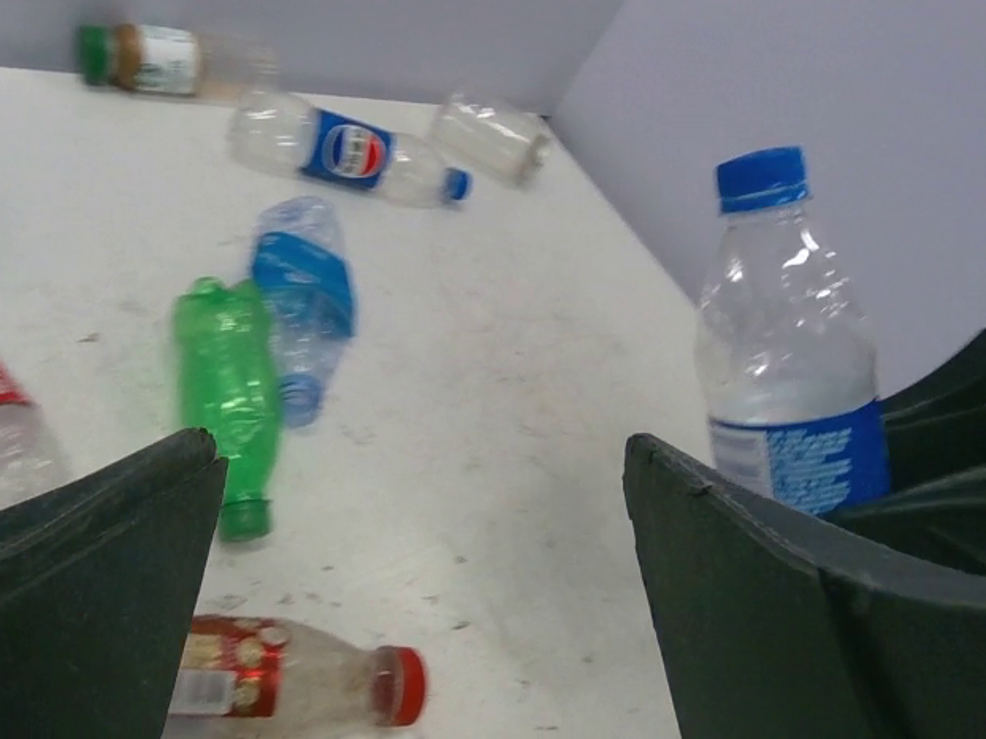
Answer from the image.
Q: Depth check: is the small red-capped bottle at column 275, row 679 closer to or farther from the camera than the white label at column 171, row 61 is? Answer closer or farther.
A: closer
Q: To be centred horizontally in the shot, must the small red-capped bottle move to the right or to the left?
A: right
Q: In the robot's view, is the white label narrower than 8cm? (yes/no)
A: yes
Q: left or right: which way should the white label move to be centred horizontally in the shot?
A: right
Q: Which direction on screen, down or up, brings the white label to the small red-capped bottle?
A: down
